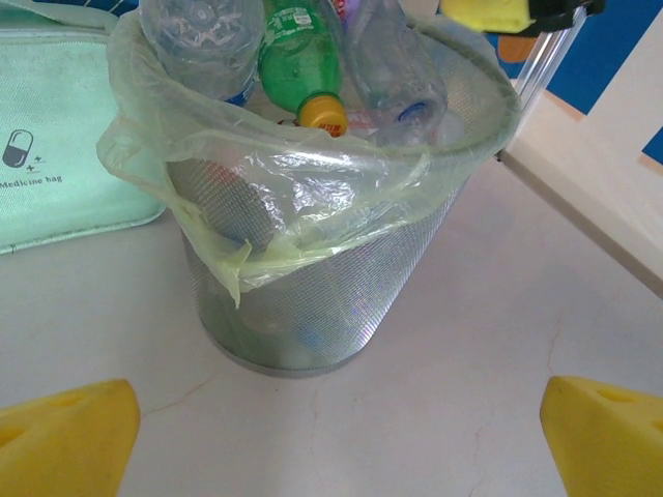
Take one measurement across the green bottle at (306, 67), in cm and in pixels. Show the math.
Actual size ≈ 5.6 cm
Edges: (259, 73), (339, 63)
Size in pixels = √((339 - 259)² + (73 - 63)²) = 81 px
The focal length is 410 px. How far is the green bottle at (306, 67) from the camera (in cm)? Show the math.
Distance from the camera = focal length · actual size / size in pixels = 410 · 5.6 / 81 = 28.3 cm
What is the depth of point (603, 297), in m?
0.581
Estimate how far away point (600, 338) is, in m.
0.524
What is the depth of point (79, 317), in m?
0.410
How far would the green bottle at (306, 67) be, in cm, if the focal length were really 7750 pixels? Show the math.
Distance from the camera = focal length · actual size / size in pixels = 7750 · 5.6 / 81 = 535.8 cm
